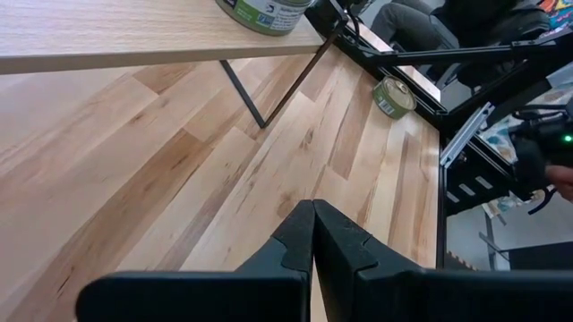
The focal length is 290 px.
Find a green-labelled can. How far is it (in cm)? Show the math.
Location: (395, 98)
Edges: (379, 83), (408, 111)
Apparent size = √((408 − 379)² + (111 − 83)²) = 40 px
Physical size ≈ 7.9 cm
Distance = focal length × physical size / apparent size = 290 × 7.9 / 40 = 57.3 cm
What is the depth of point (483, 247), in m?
2.140
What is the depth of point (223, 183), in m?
0.325
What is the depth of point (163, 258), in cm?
25.9
